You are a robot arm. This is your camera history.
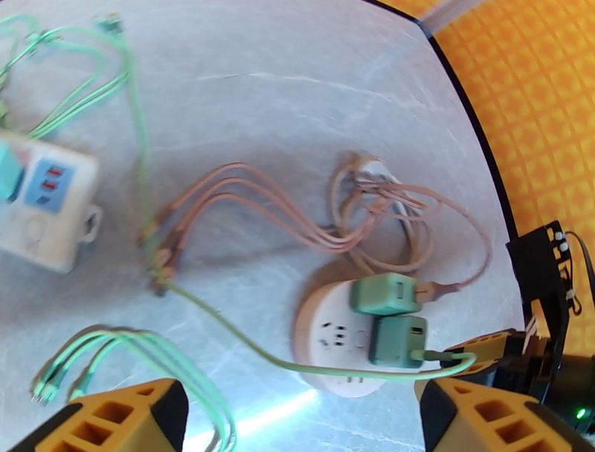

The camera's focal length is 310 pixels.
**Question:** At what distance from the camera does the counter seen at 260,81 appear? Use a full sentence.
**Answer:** From the lens, the counter seen at 260,81 is about 28.7cm away.

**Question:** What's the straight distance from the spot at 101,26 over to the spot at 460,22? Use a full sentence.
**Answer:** distance from the spot at 101,26 to the spot at 460,22 is roughly 72.3cm

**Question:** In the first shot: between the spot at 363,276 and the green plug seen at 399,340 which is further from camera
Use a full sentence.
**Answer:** Comparing the spot at 363,276 with the green plug seen at 399,340, the object at greater depth is the spot at 363,276.

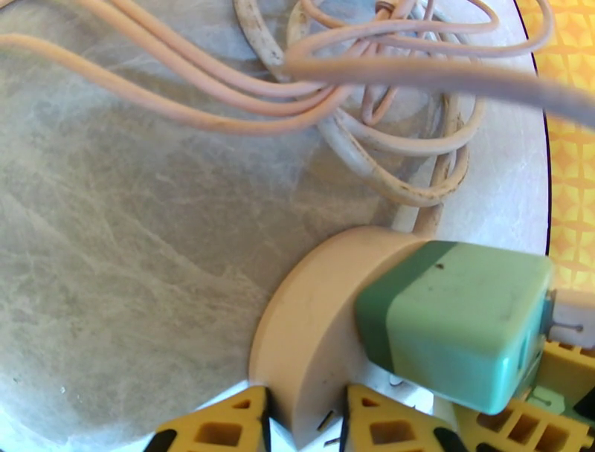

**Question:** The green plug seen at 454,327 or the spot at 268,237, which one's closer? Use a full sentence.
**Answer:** In the depth comparison of the spot at 268,237 and the green plug seen at 454,327, the closer one is the green plug seen at 454,327.

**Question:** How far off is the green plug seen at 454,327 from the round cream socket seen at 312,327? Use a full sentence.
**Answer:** Between the round cream socket seen at 312,327 and the green plug seen at 454,327, the distance is 3.9cm.

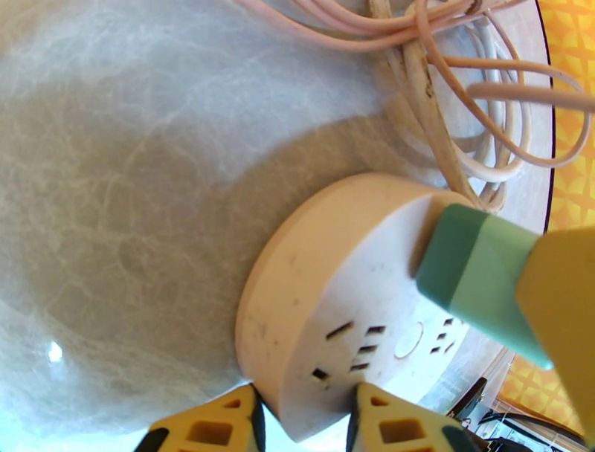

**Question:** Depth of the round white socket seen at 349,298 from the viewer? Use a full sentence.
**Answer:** Looking through the camera, the round white socket seen at 349,298 is about 6.9cm away.

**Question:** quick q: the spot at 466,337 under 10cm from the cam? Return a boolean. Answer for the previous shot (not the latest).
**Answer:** true

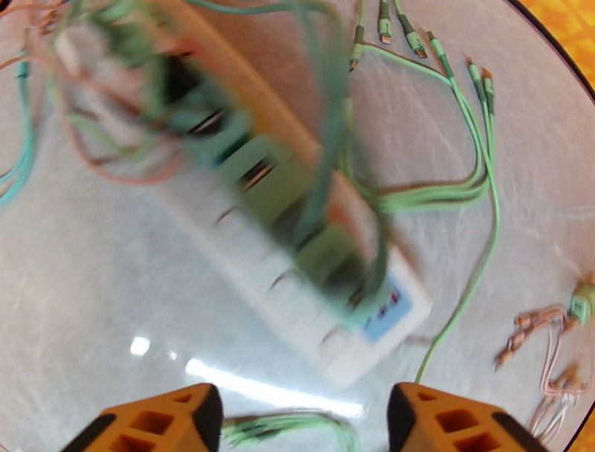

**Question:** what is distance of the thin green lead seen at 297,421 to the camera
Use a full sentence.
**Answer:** In camera coordinates, the thin green lead seen at 297,421 has a depth of 20.4cm.

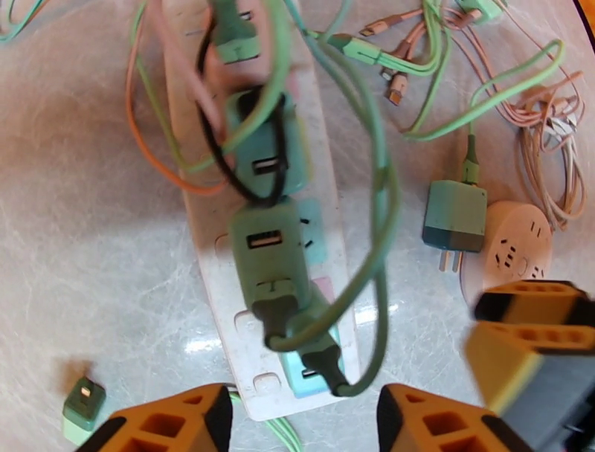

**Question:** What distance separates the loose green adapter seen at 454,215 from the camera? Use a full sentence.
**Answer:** Relative to the camera, the loose green adapter seen at 454,215 sits at a depth of 18.2cm.

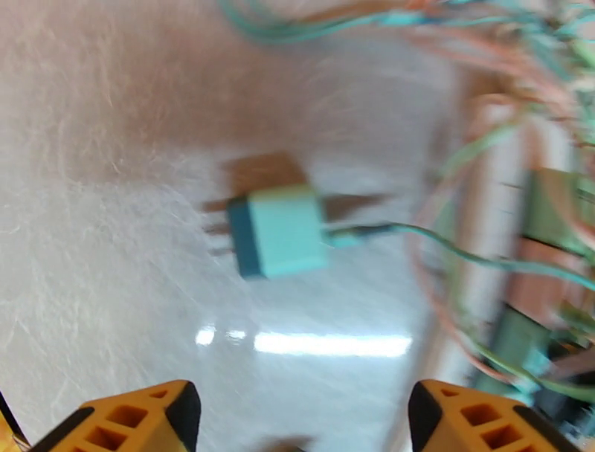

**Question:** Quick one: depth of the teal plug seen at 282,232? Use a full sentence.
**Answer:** The camera is separated from the teal plug seen at 282,232 by 14.9cm.

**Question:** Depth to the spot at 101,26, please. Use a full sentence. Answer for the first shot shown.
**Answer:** Judging by eye, the spot at 101,26 is 20.7cm from the camera.

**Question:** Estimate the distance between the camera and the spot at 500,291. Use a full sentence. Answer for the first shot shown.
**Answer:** The spot at 500,291 appears at a camera distance of 44.6cm.

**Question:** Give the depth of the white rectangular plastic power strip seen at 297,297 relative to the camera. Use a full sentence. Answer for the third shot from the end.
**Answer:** The image puts the white rectangular plastic power strip seen at 297,297 at a depth of 16.1cm.

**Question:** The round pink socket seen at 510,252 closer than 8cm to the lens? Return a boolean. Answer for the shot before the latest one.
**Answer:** false

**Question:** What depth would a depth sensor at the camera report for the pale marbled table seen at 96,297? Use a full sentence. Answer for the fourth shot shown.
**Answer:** Seen from the camera, the pale marbled table seen at 96,297 lies at a depth of 17.3cm.

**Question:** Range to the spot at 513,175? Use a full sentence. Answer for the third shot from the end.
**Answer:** Judging by eye, the spot at 513,175 is 21.0cm from the camera.

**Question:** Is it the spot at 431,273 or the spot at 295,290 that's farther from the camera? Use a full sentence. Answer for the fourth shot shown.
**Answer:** Ranking the spot at 431,273 and the spot at 295,290 by depth, the farther comes out as the spot at 431,273.

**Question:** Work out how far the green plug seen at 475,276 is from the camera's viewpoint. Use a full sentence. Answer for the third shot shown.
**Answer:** The green plug seen at 475,276 has a depth from the camera of 6.3cm.

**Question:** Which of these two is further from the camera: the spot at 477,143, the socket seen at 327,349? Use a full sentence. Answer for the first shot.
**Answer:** Ranking the spot at 477,143 and the socket seen at 327,349 by depth, the farther comes out as the spot at 477,143.

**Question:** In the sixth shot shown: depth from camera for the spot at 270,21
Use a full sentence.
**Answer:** The range from the camera to the spot at 270,21 is 14.7cm.

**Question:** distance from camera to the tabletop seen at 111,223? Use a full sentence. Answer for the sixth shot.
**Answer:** Judging by eye, the tabletop seen at 111,223 is 16.6cm from the camera.

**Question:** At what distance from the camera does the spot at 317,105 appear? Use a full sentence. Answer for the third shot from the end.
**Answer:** The spot at 317,105 has a depth from the camera of 18.1cm.

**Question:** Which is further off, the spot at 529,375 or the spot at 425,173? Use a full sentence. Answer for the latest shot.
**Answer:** Of the pair the spot at 529,375 and the spot at 425,173, the one farther out is the spot at 425,173.

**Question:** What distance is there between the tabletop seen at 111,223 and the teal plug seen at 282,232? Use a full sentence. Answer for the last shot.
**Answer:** The tabletop seen at 111,223 and the teal plug seen at 282,232 sit about 10.9cm from each other.

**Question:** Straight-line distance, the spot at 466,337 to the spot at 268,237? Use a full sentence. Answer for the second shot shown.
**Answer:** The segment joining the spot at 466,337 and the spot at 268,237 has a length of 6.3cm.

